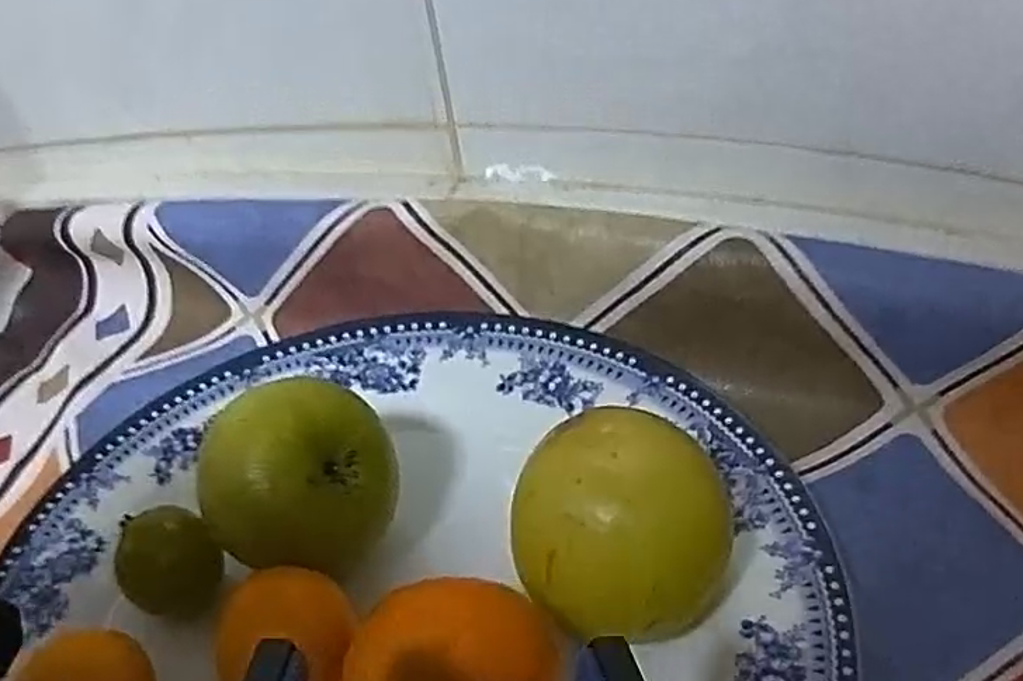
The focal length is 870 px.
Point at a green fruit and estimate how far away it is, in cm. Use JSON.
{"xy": [298, 459], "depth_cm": 19.4}
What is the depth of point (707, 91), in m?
0.223
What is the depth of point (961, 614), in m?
0.176
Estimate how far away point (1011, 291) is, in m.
0.190
